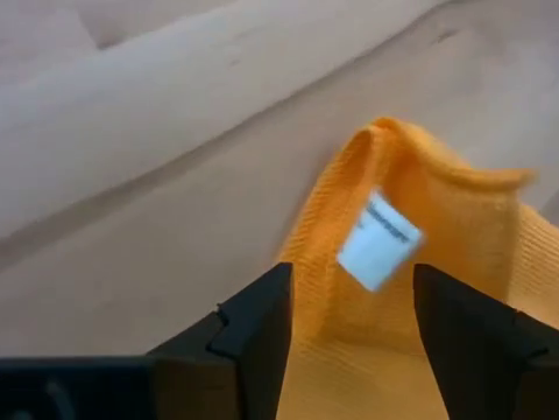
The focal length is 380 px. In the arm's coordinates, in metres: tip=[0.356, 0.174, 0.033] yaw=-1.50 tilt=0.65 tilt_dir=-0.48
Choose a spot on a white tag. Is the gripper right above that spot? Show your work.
White tag: at (384, 238)
Going straight down, the gripper lands at: (338, 280)
Error right in the image ≈ 0.011 m
Error up in the image ≈ 0.012 m
Image right, in the arm's axes = (cos(yaw), sin(yaw)) = (cos(-1.50), sin(-1.50)) = (0.071, -0.997)
Image up, in the arm's axes = (-sin(yaw), cos(yaw)) = (0.997, 0.071)
Move = error right × image right + error up × image up = 0.011 × (0.071, -0.997) + 0.012 × (0.997, 0.071) = (0.013, -0.010) m
Goal = tip + move = (0.356, 0.174) + (0.013, -0.010) = (0.369, 0.164) m
Length of the move = √(0.013² + (-0.010)²) = 0.016 m
Lined up (within 0.02 m)? 0.016 < 0.02, so yes
